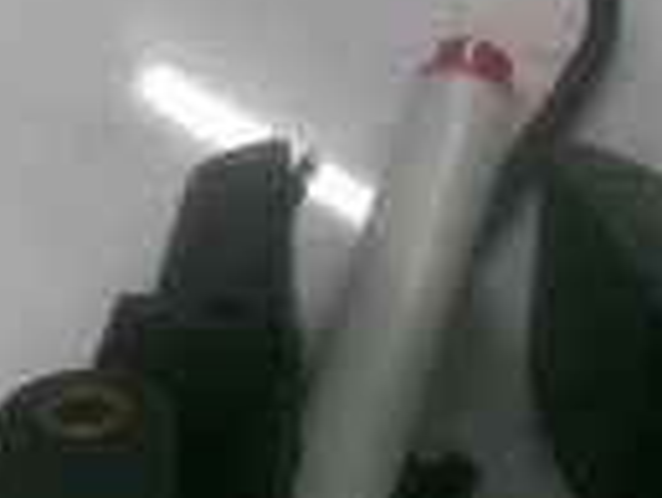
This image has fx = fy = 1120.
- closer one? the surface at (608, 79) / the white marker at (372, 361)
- Should be the white marker at (372, 361).
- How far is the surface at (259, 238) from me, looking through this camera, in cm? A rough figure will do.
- Depth: 8 centimetres.
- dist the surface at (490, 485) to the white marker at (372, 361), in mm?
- Around 25 millimetres, point to point.
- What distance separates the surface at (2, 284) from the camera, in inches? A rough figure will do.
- The depth is 5 inches.
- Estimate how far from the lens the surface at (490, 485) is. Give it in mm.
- It's about 108 millimetres away.
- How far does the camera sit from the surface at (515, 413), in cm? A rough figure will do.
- Looks like 11 centimetres.
